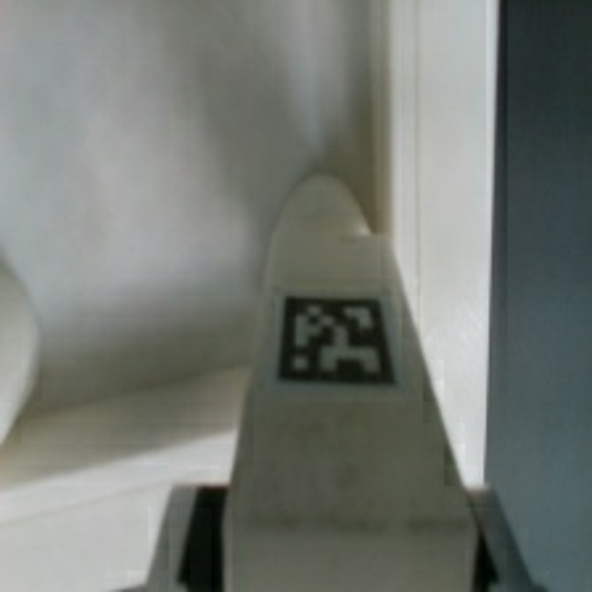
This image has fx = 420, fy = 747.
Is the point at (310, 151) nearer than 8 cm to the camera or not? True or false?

false

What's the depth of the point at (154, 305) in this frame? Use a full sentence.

Along the camera's viewing axis, the point at (154, 305) is 14.6 cm out.

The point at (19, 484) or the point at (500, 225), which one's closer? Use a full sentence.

In the comparison between the point at (500, 225) and the point at (19, 484), the closer to the camera is the point at (19, 484).

